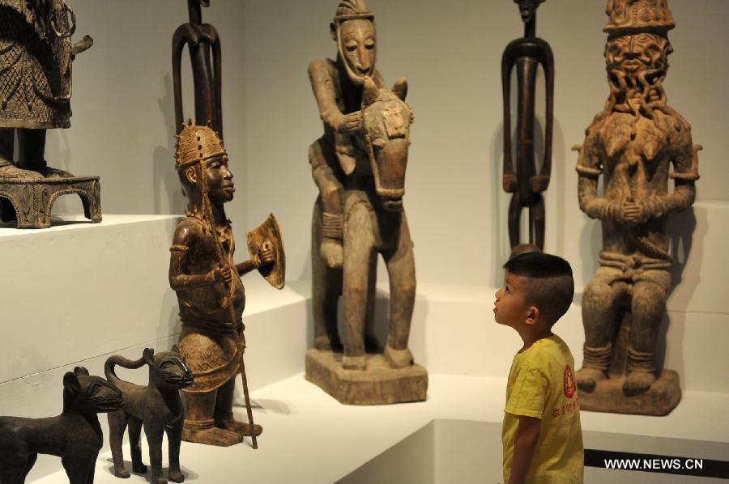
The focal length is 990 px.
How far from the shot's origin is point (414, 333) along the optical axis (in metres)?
4.66

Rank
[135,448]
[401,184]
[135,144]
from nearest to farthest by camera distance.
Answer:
[135,448] < [401,184] < [135,144]

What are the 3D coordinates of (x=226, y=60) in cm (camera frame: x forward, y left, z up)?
(552, 77, 102)

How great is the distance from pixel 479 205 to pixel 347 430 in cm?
187

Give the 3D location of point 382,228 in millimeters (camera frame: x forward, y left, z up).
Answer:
(4129, -76, 56)

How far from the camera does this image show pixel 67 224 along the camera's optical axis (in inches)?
136

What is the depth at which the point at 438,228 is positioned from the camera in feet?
17.6

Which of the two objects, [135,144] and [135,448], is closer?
[135,448]

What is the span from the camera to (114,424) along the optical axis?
321 cm

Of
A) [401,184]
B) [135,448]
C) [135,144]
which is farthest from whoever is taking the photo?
[135,144]

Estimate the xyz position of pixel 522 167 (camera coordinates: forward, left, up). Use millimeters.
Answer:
(4539, -724, 340)

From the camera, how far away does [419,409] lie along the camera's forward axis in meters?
4.05

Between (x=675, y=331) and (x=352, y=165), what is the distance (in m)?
1.60

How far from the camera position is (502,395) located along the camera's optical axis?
13.9ft

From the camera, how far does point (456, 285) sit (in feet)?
17.5

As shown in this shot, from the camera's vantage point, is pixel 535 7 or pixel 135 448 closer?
pixel 135 448

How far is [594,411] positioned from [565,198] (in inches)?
55.8

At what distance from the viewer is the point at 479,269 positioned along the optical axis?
5320 mm

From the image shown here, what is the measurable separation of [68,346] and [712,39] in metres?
3.35

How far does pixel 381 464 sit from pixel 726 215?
1.91 m

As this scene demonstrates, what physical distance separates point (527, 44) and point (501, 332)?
130cm

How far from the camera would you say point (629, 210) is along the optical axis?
13.0ft

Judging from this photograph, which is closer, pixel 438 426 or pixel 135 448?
pixel 135 448
